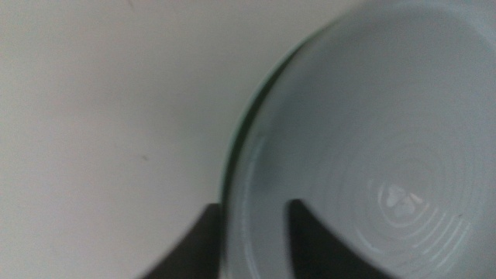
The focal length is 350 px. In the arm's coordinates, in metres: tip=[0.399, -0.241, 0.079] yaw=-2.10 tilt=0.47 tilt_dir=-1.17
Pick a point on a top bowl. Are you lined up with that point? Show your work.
Top bowl: at (387, 116)
Going straight down, the gripper lands at: (236, 206)
Gap right in the picture: about 0.081 m
Gap up in the picture: about 0.037 m
Picture right, in the arm's axes = (cos(yaw), sin(yaw)) = (cos(-2.10), sin(-2.10)) = (-0.505, -0.863)
Picture up, in the arm's axes = (-sin(yaw), cos(yaw)) = (0.863, -0.505)
Move = gap right * picture right + gap up * picture up = 0.081 * (-0.505, -0.863) + 0.037 * (0.863, -0.505) = (-0.009, -0.089) m
New position = tip + move = (0.399, -0.241) + (-0.009, -0.089) = (0.390, -0.330) m
Distance to move = sqrt((-0.009)^2 + (-0.089)^2) = 0.089 m
Lined up (within 0.02 m)? 0.089 >= 0.02, so no
